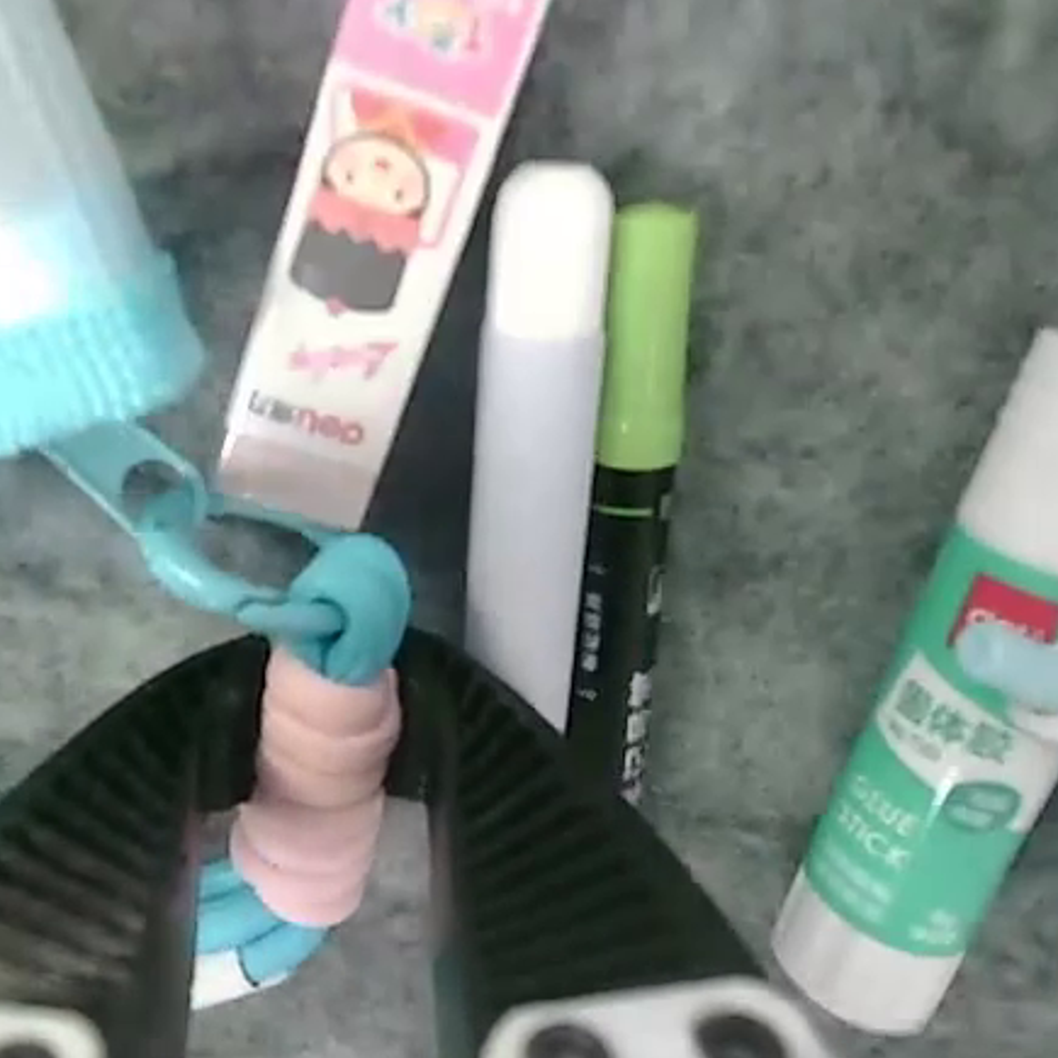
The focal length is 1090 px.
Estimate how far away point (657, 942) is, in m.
0.085
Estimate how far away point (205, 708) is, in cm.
11.2
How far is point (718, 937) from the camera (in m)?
0.086
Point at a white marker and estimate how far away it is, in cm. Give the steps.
Location: (543, 346)
Edges: (479, 441), (593, 449)
Span in the image = √((593 − 479)² + (449 − 441)²) = 114 px
Real span ≈ 1.2 cm
Distance = focal length × real span / span in the image = 1090 × 1.2 / 114 = 11.5 cm
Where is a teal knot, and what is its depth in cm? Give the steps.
Location: (356, 577)
Edges: (349, 536), (349, 682)
Span in the image = 682 − 536 = 146 px
Real span ≈ 1.5 cm
Distance = focal length × real span / span in the image = 1090 × 1.5 / 146 = 11.2 cm
